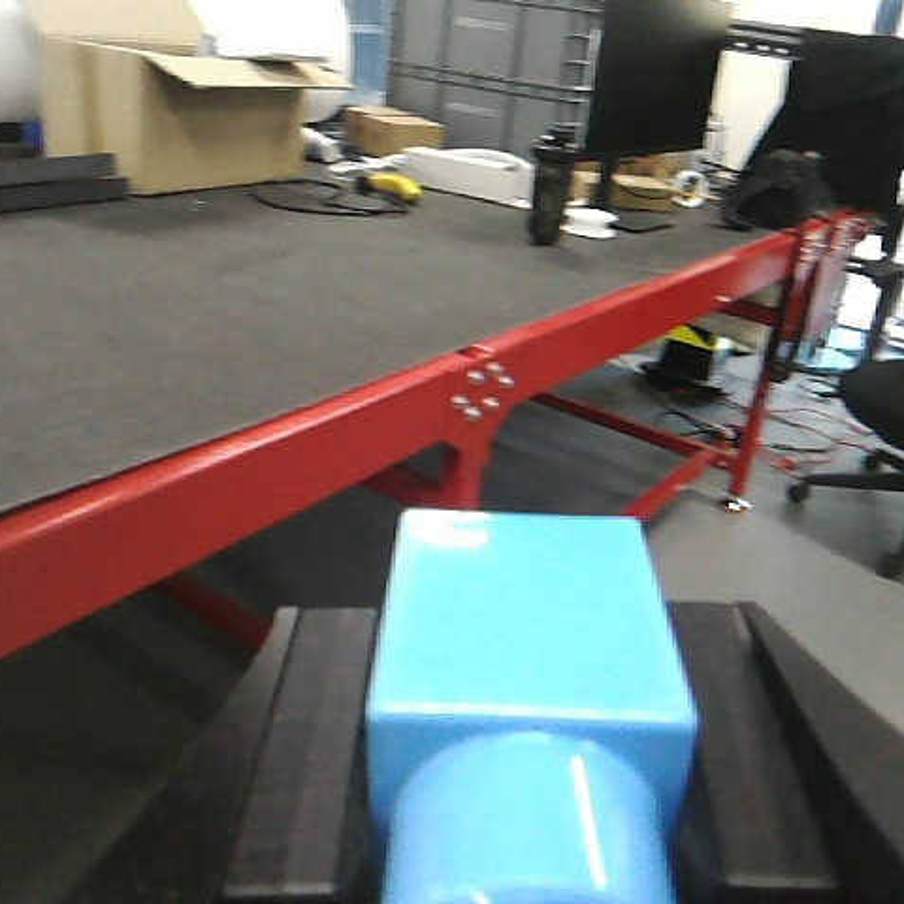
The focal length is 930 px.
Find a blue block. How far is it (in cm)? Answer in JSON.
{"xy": [533, 724], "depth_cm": 8.5}
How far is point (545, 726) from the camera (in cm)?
8.5
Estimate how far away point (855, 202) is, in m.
2.531
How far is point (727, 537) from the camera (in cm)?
233.1
